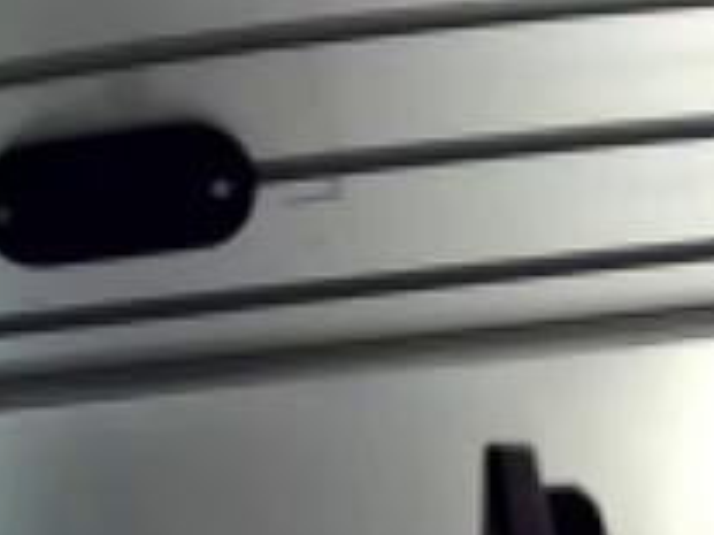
Need depth of the spot at pixel (691, 322) from the camera.
1: 50 cm 2: 25 cm
Answer:
1
How far does the camera sit from the spot at pixel (136, 270)?
1: 50 cm 2: 31 cm
Answer:
1
Between the spot at pixel (639, 495) and the spot at pixel (129, 8), how far is it?
1: 45 cm 2: 28 cm
Answer:
2
More than 70 cm between the camera and the spot at pixel (639, 495)?
1: Yes 2: No
Answer:
2
Estimate the true distance between the spot at pixel (691, 322) and the spot at pixel (312, 388).
1: 15 cm 2: 121 cm 3: 30 cm 4: 60 cm
Answer:
1
distance camera the spot at pixel (598, 440)
1: 52 cm 2: 101 cm
Answer:
1
Can you tell how far the spot at pixel (129, 8) is from the camera?
1: 24 cm 2: 45 cm
Answer:
2
How far is the spot at pixel (312, 388) from me, looking through this camera?
1: 103 cm 2: 51 cm
Answer:
2
